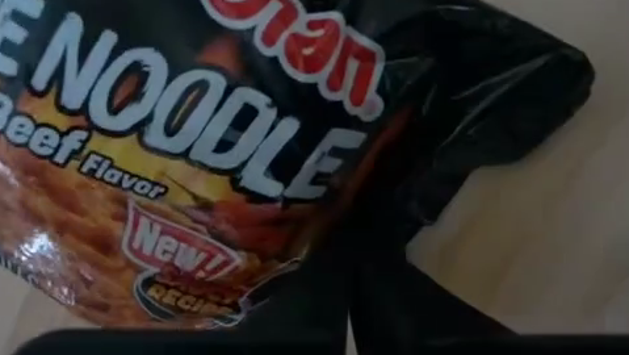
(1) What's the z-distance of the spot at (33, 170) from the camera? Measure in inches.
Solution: 3.3
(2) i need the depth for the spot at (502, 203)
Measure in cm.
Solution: 7.9
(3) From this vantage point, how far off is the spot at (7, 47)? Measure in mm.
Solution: 77
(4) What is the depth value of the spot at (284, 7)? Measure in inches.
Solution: 2.8
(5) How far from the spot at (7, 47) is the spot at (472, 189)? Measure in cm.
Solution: 9.0
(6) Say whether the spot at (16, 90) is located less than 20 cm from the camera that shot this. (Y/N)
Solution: Y.
